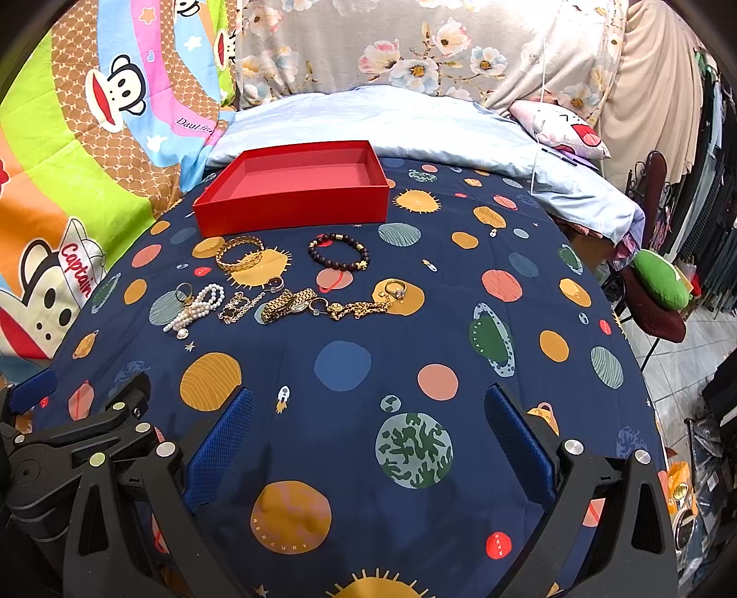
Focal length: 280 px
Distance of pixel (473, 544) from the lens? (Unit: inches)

about 4.8 in

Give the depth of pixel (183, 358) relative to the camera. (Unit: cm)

about 20.3 cm

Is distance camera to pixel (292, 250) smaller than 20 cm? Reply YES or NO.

NO

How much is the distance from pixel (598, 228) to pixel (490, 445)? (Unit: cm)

about 67.2 cm

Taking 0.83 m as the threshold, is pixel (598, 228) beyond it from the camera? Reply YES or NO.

NO

